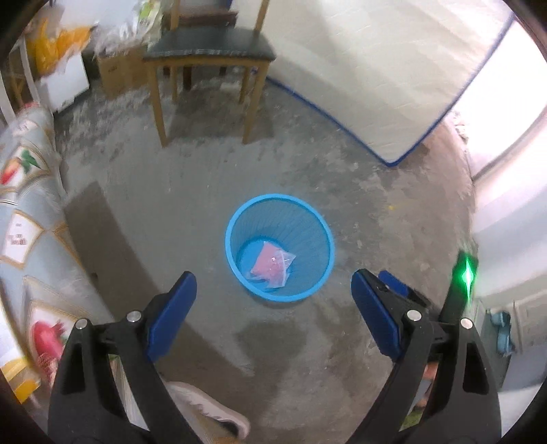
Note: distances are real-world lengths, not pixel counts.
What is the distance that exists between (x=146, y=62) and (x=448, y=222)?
1.70 m

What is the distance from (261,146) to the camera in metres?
0.86

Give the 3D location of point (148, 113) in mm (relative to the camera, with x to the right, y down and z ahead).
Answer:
(-619, -507, 800)

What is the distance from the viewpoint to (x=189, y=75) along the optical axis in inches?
34.03

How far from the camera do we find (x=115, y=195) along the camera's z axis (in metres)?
0.61

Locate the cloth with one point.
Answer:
(27, 211)

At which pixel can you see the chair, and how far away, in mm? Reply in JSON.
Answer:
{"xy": [208, 51], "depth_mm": 432}

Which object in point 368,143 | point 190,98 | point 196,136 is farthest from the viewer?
point 368,143

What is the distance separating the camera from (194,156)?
2.481 feet

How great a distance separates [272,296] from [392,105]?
39.31 inches

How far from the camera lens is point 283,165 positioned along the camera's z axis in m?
0.84

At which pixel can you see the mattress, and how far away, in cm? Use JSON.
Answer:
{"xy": [376, 68], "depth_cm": 72.3}

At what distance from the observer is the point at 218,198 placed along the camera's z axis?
27.84 inches

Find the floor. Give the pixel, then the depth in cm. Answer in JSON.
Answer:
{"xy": [342, 191], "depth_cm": 86.0}

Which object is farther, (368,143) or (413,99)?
(368,143)

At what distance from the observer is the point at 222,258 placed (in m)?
0.62

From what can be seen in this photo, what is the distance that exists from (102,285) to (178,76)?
1.18 meters

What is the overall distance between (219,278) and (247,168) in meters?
0.42

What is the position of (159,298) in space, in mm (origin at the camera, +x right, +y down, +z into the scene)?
(-54, 38, 83)

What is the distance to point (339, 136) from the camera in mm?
1031

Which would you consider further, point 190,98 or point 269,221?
point 190,98
